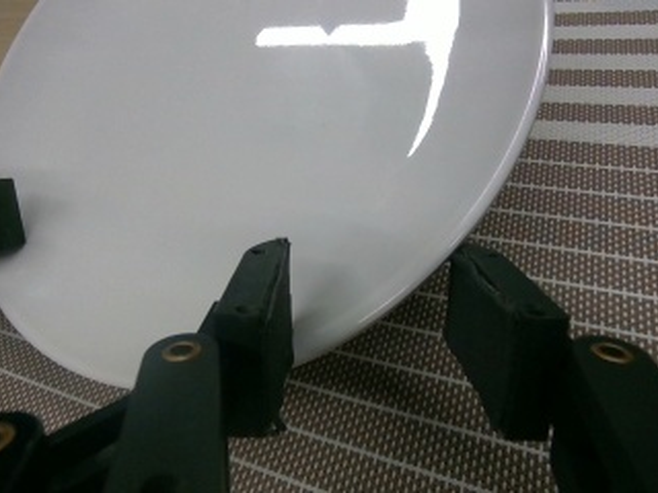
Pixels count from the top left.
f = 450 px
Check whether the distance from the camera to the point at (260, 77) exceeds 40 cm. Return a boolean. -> False
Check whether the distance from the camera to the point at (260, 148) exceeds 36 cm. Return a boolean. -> False
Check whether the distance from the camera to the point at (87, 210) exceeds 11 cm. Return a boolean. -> True
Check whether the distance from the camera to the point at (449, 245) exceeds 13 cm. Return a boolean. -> False
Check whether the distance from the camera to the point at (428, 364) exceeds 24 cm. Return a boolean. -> False
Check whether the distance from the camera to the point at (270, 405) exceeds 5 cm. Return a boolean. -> True
